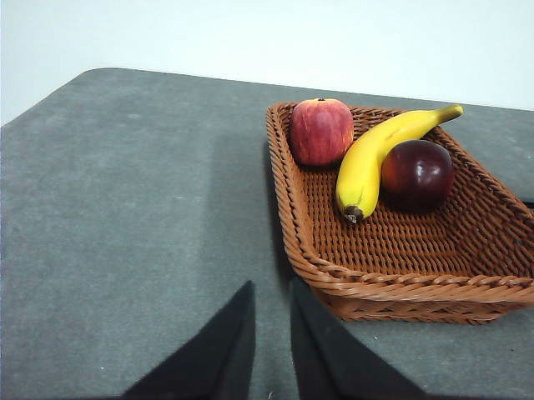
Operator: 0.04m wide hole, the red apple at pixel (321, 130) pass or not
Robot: no
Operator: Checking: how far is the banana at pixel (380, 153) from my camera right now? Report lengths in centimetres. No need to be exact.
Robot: 37cm
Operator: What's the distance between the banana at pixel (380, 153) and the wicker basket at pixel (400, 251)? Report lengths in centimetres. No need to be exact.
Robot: 11cm
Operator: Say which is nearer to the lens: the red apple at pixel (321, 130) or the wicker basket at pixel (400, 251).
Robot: the wicker basket
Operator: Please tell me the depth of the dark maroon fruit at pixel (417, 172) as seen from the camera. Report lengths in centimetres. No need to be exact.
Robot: 33cm
